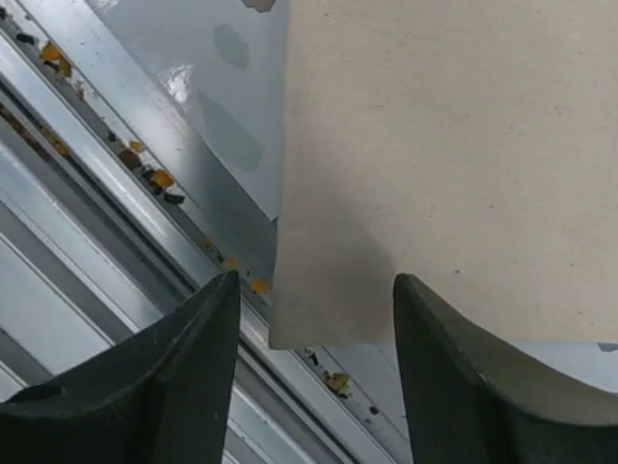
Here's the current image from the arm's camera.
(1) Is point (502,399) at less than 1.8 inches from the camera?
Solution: No
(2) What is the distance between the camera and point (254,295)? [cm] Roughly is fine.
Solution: 17 centimetres
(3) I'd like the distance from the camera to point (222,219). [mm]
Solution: 159 millimetres
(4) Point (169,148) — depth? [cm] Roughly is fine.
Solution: 15 centimetres
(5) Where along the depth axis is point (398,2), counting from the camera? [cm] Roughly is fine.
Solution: 14 centimetres
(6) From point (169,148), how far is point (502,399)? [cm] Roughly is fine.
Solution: 11 centimetres
